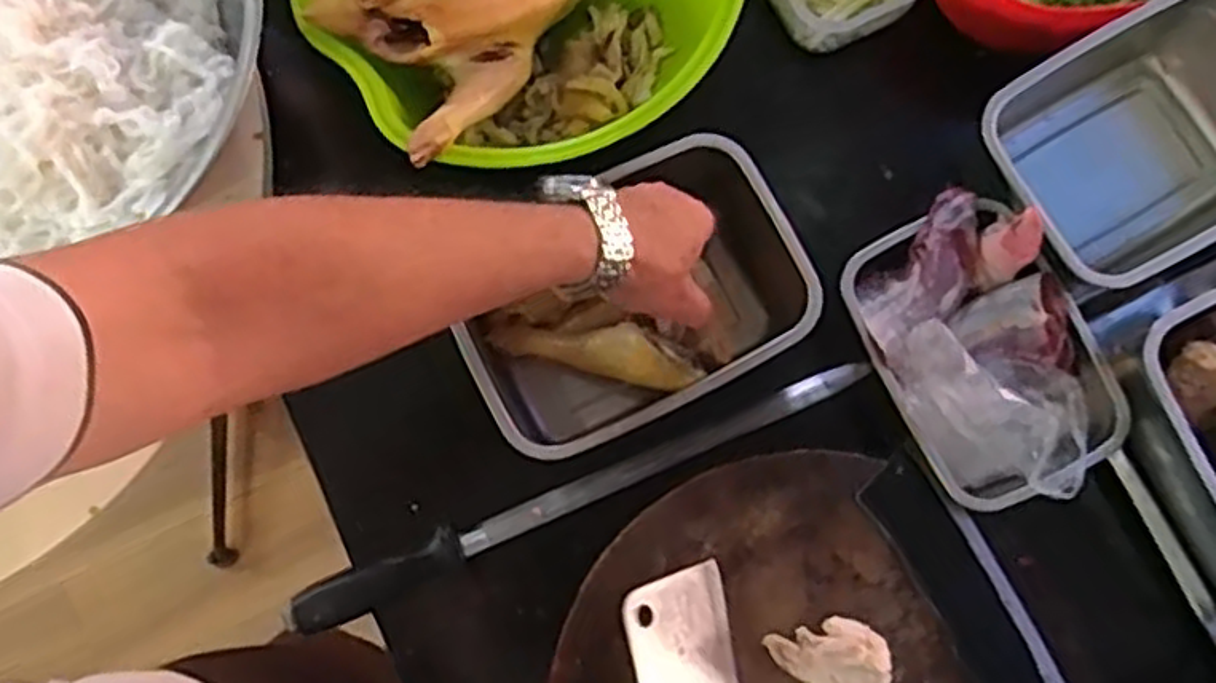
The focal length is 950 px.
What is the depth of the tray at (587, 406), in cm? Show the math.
Edges: (474, 381), (785, 211)
Real span ≈ 23.0 cm
Span in the image = sqrt((785 - 474)^2 + (381 - 211)^2) = 354 px
Distance from the camera = focal length * real span / span in the image = 950 * 23.0 / 354 = 61.7 cm
